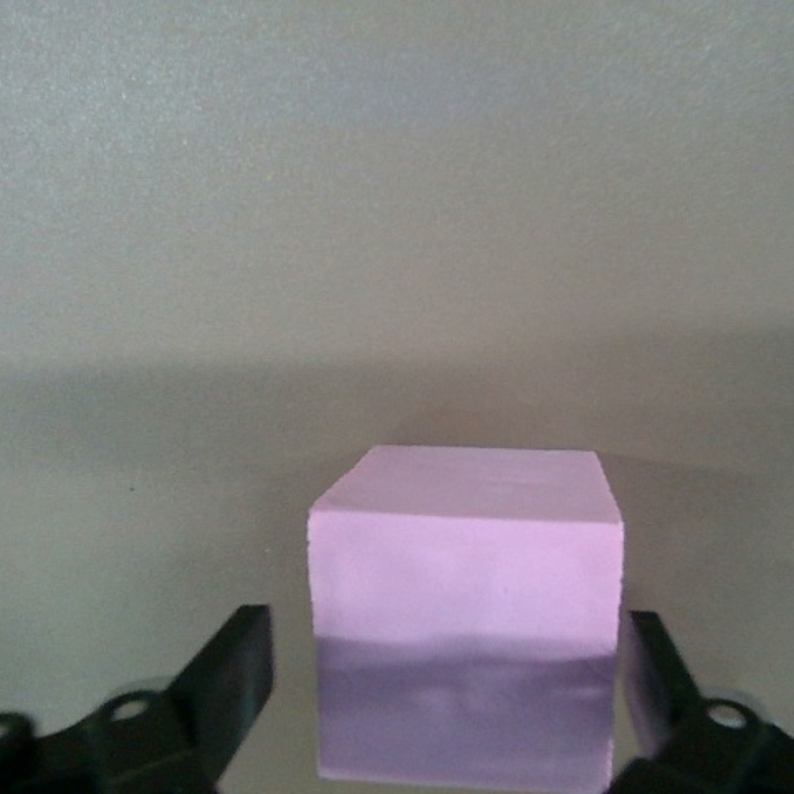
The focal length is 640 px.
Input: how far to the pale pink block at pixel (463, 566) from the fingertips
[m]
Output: 0.055 meters
